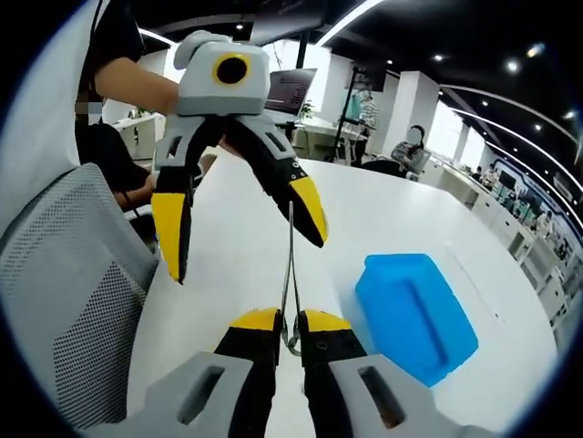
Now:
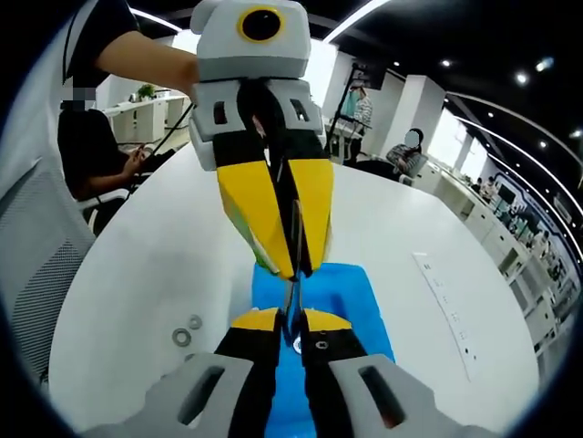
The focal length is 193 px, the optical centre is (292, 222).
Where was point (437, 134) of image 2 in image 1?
[434, 127]
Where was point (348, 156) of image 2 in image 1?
[354, 158]
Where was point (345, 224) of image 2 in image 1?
[391, 224]
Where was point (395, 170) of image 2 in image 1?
[401, 168]
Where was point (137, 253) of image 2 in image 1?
[223, 271]
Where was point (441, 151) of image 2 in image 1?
[439, 144]
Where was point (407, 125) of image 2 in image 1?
[406, 121]
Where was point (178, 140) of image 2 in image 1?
hidden
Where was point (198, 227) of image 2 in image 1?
[277, 238]
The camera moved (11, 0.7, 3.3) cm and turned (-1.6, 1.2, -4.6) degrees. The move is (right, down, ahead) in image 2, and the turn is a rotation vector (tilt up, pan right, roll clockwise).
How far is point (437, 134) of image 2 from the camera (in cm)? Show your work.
In image 1: (434, 127)
Lens distortion: too large to triangulate
Estimated depth ~ 345.6 cm
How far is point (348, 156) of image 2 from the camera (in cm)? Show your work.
In image 1: (354, 158)
Lens distortion: too large to triangulate
Estimated depth ~ 225.9 cm
